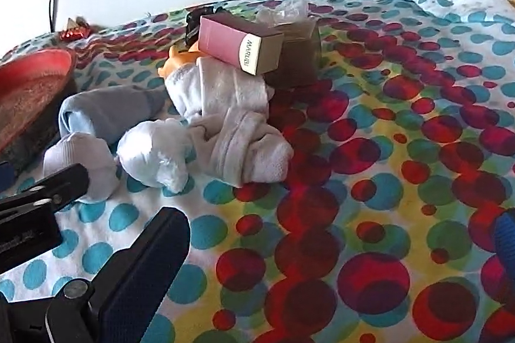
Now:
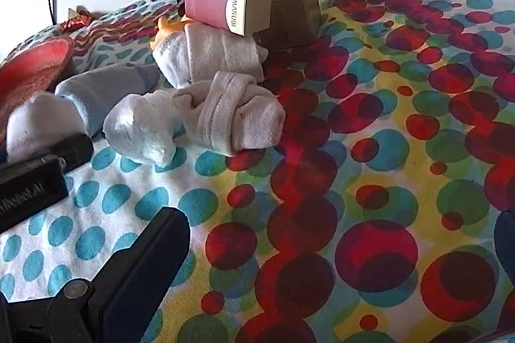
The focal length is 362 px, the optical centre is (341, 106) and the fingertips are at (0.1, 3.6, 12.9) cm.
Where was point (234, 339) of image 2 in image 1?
out of view
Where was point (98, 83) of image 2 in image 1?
[107, 103]
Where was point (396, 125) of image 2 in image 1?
[392, 170]
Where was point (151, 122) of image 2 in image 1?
[167, 150]
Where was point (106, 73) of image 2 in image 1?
[115, 94]
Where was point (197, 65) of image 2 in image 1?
[208, 98]
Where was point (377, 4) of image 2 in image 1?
[375, 52]
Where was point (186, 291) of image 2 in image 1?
[198, 308]
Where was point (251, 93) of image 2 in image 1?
[262, 131]
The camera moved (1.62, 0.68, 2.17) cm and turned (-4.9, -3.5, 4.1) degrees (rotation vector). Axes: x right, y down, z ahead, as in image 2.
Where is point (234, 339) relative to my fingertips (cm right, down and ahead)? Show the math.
Match in image 1: out of view, so can't triangulate
Estimated depth ≈ 12.0 cm
Right of the camera ≈ -4.3 cm
Down from the camera ≈ 9.5 cm
Offset = (right, down, depth) - fingertips = (-4.3, 9.5, 12.0) - (0.1, 3.6, 12.9) = (-4.4, 5.9, -0.9) cm
Would closing now pinch that exact spot? no
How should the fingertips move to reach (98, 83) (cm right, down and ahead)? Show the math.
Match in image 1: (107, 103)
Lens distortion: too large to triangulate
Estimated depth ≈ 24.5 cm
Right of the camera ≈ -19.7 cm
Down from the camera ≈ -1.9 cm
Offset = (right, down, depth) - fingertips = (-19.7, -1.9, 24.5) - (0.1, 3.6, 12.9) = (-19.8, -5.5, 11.6) cm
Would closing now pinch that exact spot? no
